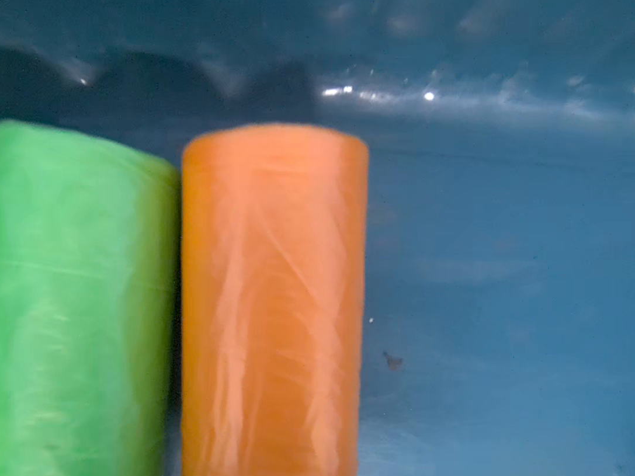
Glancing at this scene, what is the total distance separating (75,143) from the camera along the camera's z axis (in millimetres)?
76

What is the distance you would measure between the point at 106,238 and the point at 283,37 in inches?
2.50

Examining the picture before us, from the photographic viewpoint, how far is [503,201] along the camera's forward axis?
0.131 metres

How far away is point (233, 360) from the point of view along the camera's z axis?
0.073 m

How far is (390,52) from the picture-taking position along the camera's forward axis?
11.1cm

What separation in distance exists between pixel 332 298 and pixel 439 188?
6.3cm

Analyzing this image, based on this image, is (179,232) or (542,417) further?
(542,417)

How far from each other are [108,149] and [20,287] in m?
0.032

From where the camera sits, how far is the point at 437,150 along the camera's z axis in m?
0.126

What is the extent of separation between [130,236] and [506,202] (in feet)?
0.357

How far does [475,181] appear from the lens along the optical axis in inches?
5.07

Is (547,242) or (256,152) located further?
(547,242)

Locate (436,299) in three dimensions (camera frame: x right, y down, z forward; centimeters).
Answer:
(3.6, 1.9, 12.6)

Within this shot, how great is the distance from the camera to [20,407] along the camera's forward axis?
69mm

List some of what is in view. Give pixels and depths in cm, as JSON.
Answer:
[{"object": "orange roll", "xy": [270, 319], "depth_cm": 7.4}]

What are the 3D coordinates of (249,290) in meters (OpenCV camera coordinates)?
(-0.014, 0.010, 0.074)

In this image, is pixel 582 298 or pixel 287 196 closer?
pixel 287 196

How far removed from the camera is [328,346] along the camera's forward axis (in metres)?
0.077
